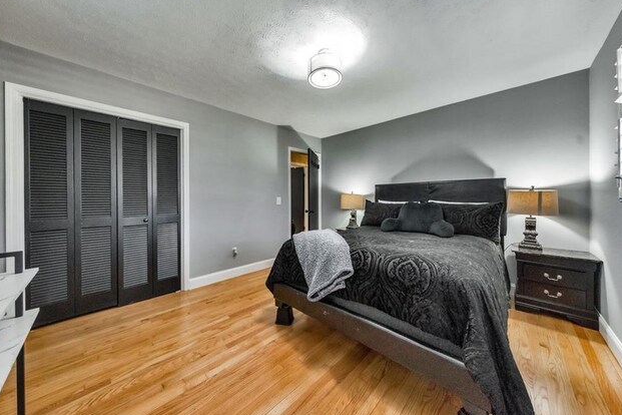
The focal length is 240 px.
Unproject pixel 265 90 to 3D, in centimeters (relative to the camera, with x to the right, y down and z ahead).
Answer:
(-52, -135, 274)

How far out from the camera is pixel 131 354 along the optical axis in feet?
5.69

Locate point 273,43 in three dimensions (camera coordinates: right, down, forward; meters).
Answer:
(-0.30, -1.32, 1.92)

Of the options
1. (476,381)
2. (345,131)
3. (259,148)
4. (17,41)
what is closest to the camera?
(476,381)

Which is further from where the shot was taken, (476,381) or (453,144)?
(453,144)

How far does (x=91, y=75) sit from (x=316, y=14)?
226 centimetres

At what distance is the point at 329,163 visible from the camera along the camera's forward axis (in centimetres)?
472

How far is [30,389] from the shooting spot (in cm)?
140

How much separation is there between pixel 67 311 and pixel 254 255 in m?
2.04

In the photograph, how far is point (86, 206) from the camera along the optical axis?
2305mm

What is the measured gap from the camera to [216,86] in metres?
2.65

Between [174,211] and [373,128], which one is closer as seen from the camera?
[174,211]

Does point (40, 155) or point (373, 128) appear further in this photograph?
point (373, 128)

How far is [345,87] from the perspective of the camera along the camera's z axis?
2.67m

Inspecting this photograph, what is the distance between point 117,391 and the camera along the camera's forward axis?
4.58 ft

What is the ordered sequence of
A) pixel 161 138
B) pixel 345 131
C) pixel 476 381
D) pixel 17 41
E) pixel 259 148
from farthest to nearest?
pixel 345 131 → pixel 259 148 → pixel 161 138 → pixel 17 41 → pixel 476 381

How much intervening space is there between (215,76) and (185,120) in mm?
786

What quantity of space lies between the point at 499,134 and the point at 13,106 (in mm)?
4703

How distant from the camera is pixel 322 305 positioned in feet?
5.73

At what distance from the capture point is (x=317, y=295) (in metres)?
1.69

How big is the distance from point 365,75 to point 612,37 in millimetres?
1807

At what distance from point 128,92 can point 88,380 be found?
2554mm

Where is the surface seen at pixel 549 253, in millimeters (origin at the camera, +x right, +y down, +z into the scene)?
(2232, 425, 2215)
